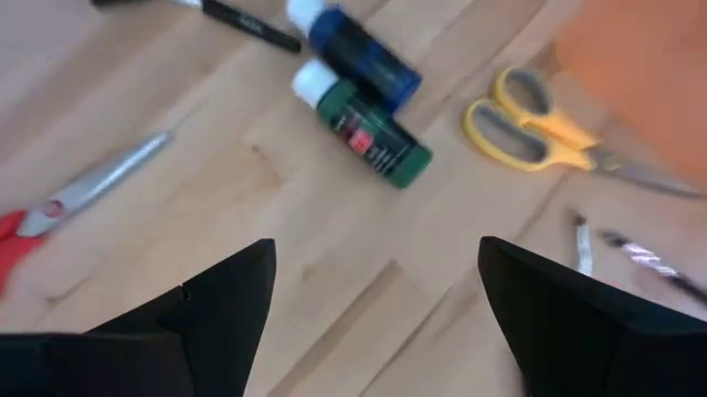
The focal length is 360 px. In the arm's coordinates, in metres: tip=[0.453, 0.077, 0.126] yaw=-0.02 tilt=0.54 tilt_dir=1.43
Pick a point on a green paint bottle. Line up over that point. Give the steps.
Green paint bottle: at (369, 131)
Where the gripper would land: (352, 258)
Gap right in the image ≈ 0.007 m
Gap up in the image ≈ 0.077 m
Image right, in the arm's axes = (cos(yaw), sin(yaw)) = (cos(-0.02), sin(-0.02)) = (1.000, -0.020)
Image up, in the arm's axes = (-sin(yaw), cos(yaw)) = (0.020, 1.000)
Move = gap right · image right + gap up · image up = 0.007 · (1.000, -0.020) + 0.077 · (0.020, 1.000) = (0.009, 0.077) m
Target = tip + move = (0.453, 0.077) + (0.009, 0.077) = (0.462, 0.154) m
Distance to move = √(0.009² + 0.077²) = 0.078 m
Lined up already (within 0.02 m)? 0.078 ≥ 0.02, so no
